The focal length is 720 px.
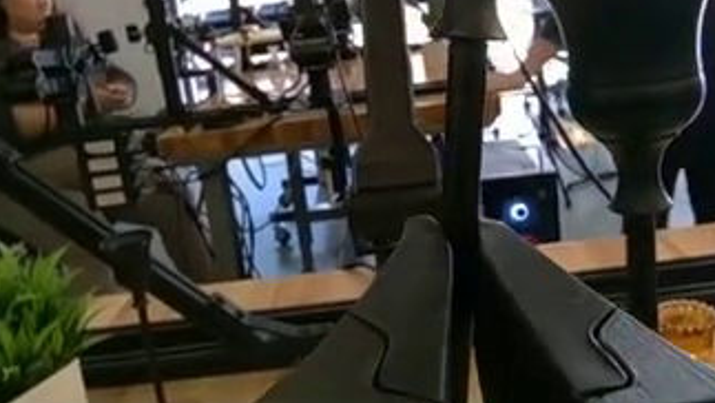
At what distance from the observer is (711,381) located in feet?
0.201

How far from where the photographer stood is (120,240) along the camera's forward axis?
45.8 cm

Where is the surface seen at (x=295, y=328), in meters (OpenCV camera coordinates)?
(-0.052, 0.107, 0.631)

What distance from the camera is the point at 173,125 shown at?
5.835ft

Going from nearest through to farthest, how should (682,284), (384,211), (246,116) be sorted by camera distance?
(384,211) → (682,284) → (246,116)

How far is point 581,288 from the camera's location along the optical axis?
80 mm

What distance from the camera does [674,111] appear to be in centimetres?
12.4

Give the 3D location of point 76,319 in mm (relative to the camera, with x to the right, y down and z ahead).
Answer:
(-195, 81, 525)

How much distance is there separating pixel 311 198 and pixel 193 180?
50.11 inches

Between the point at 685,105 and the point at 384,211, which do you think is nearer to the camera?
the point at 685,105

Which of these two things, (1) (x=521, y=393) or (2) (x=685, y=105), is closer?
(1) (x=521, y=393)

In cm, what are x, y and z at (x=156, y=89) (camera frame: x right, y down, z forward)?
(-54.5, -30.7, 198.1)

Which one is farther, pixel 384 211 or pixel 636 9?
pixel 384 211

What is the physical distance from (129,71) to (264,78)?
385 mm

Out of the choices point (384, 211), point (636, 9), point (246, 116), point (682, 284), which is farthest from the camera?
point (246, 116)

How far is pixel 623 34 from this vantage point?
0.120 metres

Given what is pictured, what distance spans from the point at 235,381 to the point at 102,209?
132.3 centimetres

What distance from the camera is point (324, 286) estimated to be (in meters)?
0.743

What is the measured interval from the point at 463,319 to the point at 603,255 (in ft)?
2.131

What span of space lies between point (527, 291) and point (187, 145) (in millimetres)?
1706

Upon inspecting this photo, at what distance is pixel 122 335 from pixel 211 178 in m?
1.113

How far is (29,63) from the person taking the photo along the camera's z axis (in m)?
1.610

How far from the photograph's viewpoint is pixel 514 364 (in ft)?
0.259
